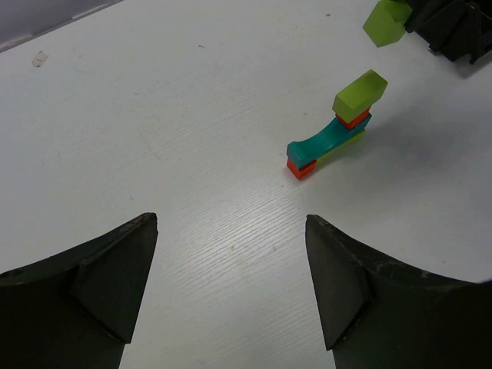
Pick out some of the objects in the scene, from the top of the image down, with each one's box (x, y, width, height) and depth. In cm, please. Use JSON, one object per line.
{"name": "red block", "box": [335, 107, 36, 22], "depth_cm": 33.1}
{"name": "teal curved block", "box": [287, 114, 85, 54], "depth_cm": 33.6}
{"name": "red block", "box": [287, 159, 29, 21], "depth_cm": 36.2}

